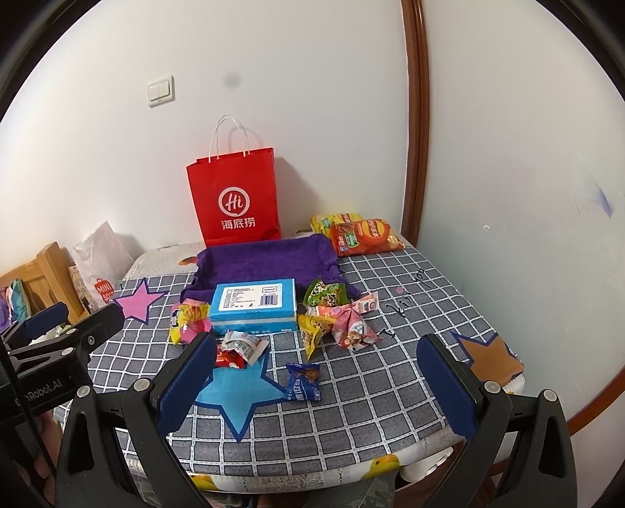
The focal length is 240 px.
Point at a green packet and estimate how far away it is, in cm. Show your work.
Pixel: (324, 293)
Endpoints: (305, 294), (346, 292)
Apparent size = √((346 − 305)² + (294 − 292)²) = 41 px
Physical size ≈ 7.7 cm
Distance = focal length × physical size / apparent size = 240 × 7.7 / 41 = 45.1 cm
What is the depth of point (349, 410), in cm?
29.2
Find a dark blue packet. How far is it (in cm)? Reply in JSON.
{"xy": [303, 381], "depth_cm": 31.7}
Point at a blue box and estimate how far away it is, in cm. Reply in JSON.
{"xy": [254, 307], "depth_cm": 39.7}
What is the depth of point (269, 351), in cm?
38.8
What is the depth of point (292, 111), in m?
0.59
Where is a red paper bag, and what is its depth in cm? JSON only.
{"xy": [234, 199], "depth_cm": 58.8}
